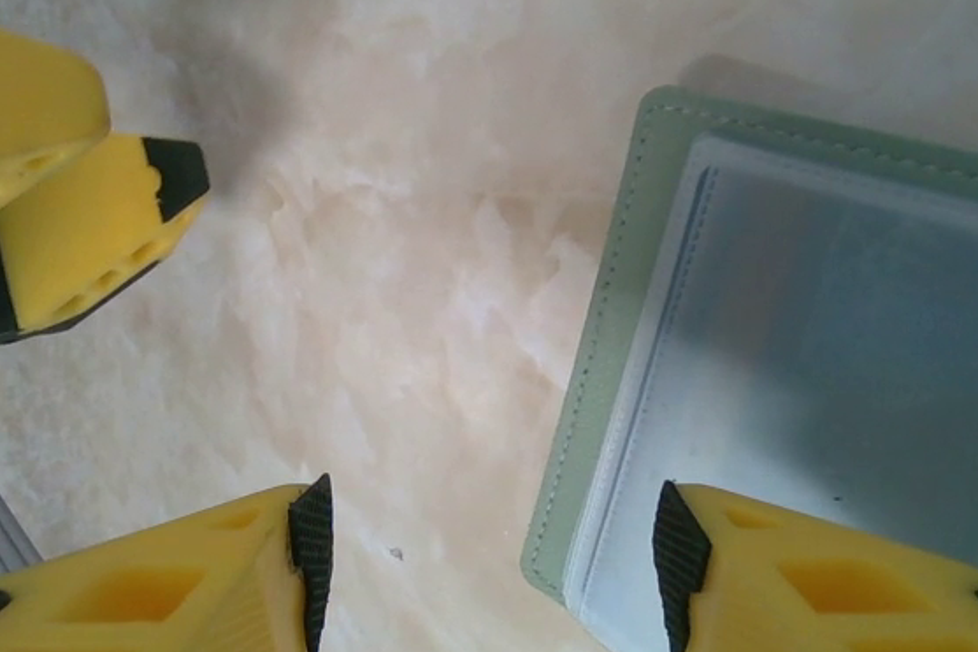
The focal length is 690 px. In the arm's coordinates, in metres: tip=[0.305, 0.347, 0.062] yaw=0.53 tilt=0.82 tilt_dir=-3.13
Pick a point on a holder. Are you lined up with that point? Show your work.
Holder: at (603, 355)
Spot straight below the gripper: (636, 446)
Error right in the image ~ -0.009 m
Error up in the image ~ 0.014 m
Image right, in the arm's axes = (cos(yaw), sin(yaw)) = (cos(0.53), sin(0.53)) = (0.863, 0.506)
Image up, in the arm's axes = (-sin(yaw), cos(yaw)) = (-0.506, 0.863)
Move = error right * image right + error up * image up = -0.009 * (0.863, 0.506) + 0.014 * (-0.506, 0.863) = (-0.015, 0.008) m
Goal = tip + move = (0.305, 0.347) + (-0.015, 0.008) = (0.290, 0.355) m
Length of the move = sqrt((-0.015)**2 + 0.008**2) = 0.017 m
Lined up (within 0.02 m)? 0.017 < 0.02, so yes
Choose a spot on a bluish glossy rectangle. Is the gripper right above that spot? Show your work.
Bluish glossy rectangle: at (855, 338)
Spot straight below the gripper: (636, 446)
Error right in the image ~ 0.035 m
Error up in the image ~ 0.024 m
Image right, in the arm's axes = (cos(yaw), sin(yaw)) = (cos(0.53), sin(0.53)) = (0.863, 0.506)
Image up, in the arm's axes = (-sin(yaw), cos(yaw)) = (-0.506, 0.863)
Move = error right * image right + error up * image up = 0.035 * (0.863, 0.506) + 0.024 * (-0.506, 0.863) = (0.018, 0.038) m
Goal = tip + move = (0.305, 0.347) + (0.018, 0.038) = (0.323, 0.385) m
Length of the move = sqrt(0.018**2 + 0.038**2) = 0.042 m
Lined up (within 0.02 m)? 0.042 >= 0.02, so no
